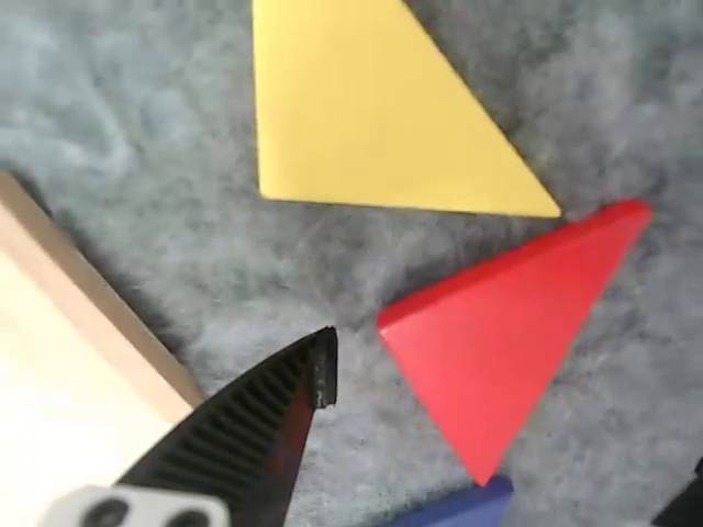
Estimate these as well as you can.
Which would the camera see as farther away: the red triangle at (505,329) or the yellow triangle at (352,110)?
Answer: The red triangle is the more distant one.
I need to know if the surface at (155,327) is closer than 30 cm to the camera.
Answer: yes
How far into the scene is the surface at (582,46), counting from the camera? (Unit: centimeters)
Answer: About 10.5 cm.
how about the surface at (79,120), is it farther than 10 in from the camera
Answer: no
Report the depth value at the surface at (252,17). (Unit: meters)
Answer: I'd estimate 0.105 m.
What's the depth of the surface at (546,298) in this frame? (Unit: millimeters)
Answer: Roughly 128 mm.
